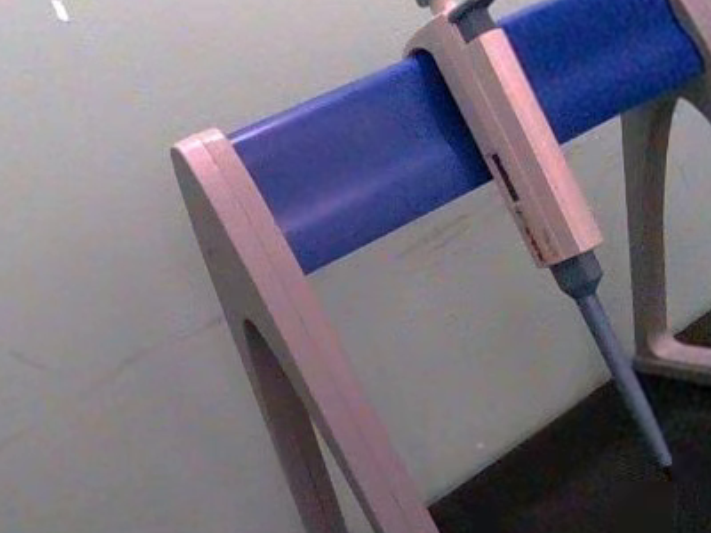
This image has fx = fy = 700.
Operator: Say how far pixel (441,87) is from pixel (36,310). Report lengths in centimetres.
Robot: 23.4 centimetres
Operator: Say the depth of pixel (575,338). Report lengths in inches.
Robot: 18.8 inches
